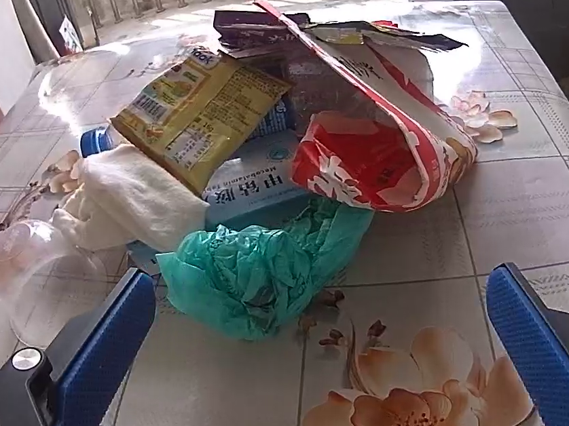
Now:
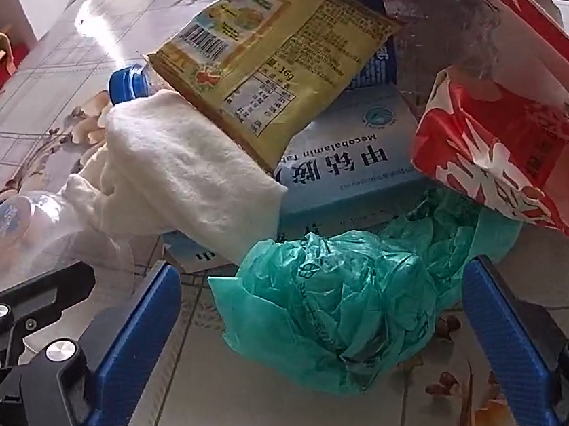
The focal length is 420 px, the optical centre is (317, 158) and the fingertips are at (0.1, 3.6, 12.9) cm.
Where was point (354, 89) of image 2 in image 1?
[262, 136]
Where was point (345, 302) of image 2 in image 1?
[240, 262]
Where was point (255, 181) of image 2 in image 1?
[187, 200]
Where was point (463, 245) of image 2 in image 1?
[326, 229]
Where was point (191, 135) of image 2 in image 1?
[144, 173]
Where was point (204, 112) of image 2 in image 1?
[152, 158]
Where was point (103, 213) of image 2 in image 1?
[83, 234]
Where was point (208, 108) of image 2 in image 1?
[154, 154]
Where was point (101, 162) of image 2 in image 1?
[79, 198]
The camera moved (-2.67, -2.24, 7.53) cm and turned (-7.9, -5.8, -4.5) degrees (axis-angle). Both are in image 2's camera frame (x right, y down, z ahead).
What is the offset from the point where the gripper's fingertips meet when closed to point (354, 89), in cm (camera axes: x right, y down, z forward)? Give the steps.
Match in image 1: (262, 136)
Lens distortion: small
Without the rotation = (262, 136) rotated by (7.9, 5.8, 4.5) degrees = (308, 75)
Disparity in x = 308 - 354 = -46 px
Pixels from centre = 308 - 317 = -9 px
Depth = (focal length · move right - pixels from centre · move ahead) / disparity = (420 · (-2.67) - (-9) · 7.53) / (-46) = (-1121.4 - (-67.77)) / (-46) = -1053.63 / (-46) = 22.9 cm
Right of the camera = (x - centre x) · depth / focal length = (354 - 317) · 22.9 / 420 = 2.0 cm
Down from the camera = (y - centre y) · depth / focal length = (89 - 158) · 22.9 / 420 = -3.8 cm
Offset = (right, down, depth) - fingertips = (2.0, -3.8, 22.9) - (0.1, 3.6, 12.9) = (1.9, -7.4, 10.0) cm
Between the fingers? no
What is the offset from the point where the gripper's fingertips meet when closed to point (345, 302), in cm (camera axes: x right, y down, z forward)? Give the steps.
Match in image 1: (240, 262)
Lens distortion: small
Without the rotation = (240, 262) rotated by (7.9, 5.8, 4.5) degrees = (279, 197)
Disparity in y = 197 - 302 = -105 px
Pixels from centre = 197 - 158 = 39 px
Depth = (focal length · move down - pixels from centre · move ahead) / disparity = (420 · (-2.24) - 39 · 7.53) / (-105) = (-940.8 - 293.67) / (-105) = -1234.47 / (-105) = 11.8 cm
Right of the camera ≈ 0.8 cm
Down from the camera ≈ 4.2 cm
Offset = (right, down, depth) - fingertips = (0.8, 4.2, 11.8) - (0.1, 3.6, 12.9) = (0.7, 0.6, -1.1) cm
Between the fingers? yes
